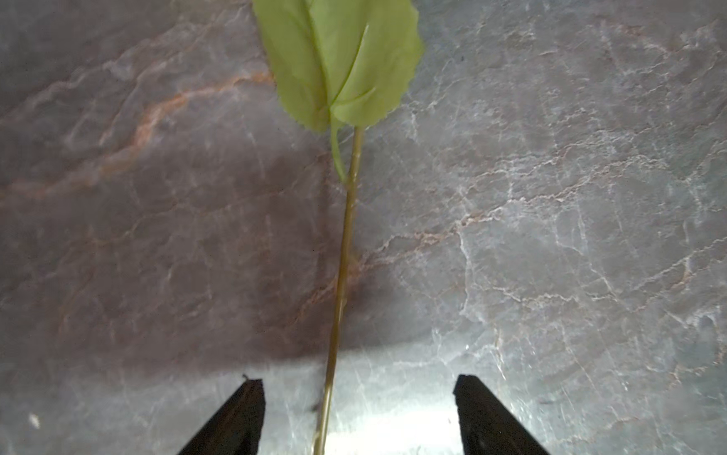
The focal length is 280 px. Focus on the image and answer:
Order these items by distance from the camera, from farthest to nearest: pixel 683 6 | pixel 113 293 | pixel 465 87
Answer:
pixel 683 6
pixel 465 87
pixel 113 293

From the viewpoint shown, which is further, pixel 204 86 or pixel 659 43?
pixel 659 43

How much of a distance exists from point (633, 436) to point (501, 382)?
8.3 centimetres

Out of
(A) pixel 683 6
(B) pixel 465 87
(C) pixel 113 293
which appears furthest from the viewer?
(A) pixel 683 6

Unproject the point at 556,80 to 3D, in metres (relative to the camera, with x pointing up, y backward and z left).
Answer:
(0.077, -0.159, -0.108)

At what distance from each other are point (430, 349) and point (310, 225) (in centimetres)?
8.3

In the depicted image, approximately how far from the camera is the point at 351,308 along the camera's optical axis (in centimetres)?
13.5

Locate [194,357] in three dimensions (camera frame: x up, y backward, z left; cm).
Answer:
(-5.5, -12.4, 7.6)

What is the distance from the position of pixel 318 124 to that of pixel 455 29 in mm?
92

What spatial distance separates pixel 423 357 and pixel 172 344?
117mm

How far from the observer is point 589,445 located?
0.148 meters

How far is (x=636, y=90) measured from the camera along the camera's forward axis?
166 millimetres

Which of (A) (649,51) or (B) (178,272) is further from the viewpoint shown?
(A) (649,51)

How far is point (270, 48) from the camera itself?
5.07 inches

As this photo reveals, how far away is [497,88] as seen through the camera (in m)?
0.154

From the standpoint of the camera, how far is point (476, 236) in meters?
0.147

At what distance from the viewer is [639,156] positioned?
16.3 cm

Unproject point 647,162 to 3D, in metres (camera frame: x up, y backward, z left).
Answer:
(0.035, -0.164, -0.164)

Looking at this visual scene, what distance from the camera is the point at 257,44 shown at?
0.138 m

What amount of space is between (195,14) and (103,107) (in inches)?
2.32

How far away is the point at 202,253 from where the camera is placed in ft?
0.420

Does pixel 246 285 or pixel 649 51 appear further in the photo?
pixel 649 51

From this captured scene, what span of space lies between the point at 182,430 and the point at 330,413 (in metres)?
0.066
